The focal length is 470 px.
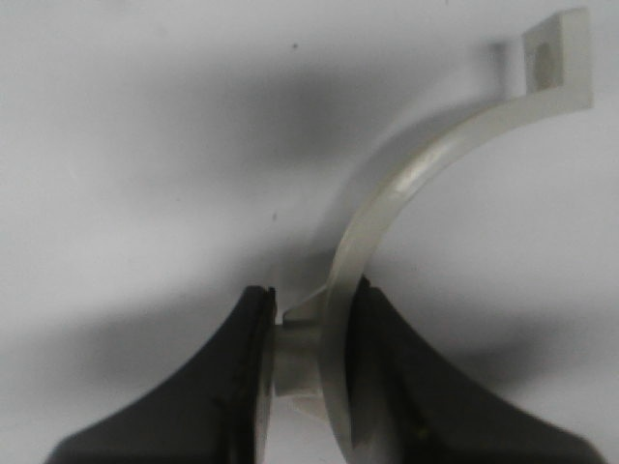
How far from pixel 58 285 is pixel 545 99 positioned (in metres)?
0.132

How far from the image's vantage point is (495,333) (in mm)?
149

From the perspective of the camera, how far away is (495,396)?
0.074 m

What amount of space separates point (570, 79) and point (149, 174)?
0.107 meters

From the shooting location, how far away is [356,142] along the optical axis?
135 mm

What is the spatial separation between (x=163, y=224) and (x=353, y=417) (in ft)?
0.230

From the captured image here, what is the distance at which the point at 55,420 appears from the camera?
13.4 cm

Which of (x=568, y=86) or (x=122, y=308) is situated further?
(x=122, y=308)

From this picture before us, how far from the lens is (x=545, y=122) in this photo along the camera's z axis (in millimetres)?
141

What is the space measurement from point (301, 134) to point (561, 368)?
0.111m

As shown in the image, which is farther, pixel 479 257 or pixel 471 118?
pixel 479 257

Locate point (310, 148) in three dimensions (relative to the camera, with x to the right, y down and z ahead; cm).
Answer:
(0.0, -1.8, 13.3)

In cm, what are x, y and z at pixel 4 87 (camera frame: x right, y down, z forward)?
(-7.8, -3.2, 12.3)

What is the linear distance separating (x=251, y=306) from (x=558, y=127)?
10.4cm

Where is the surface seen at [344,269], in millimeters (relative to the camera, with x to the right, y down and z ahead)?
(8, 14, 114)

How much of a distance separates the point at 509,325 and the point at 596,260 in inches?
1.34

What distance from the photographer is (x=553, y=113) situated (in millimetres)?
111

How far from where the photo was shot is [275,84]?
5.14 inches

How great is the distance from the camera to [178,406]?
0.223ft

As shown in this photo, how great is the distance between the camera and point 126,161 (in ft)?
0.421
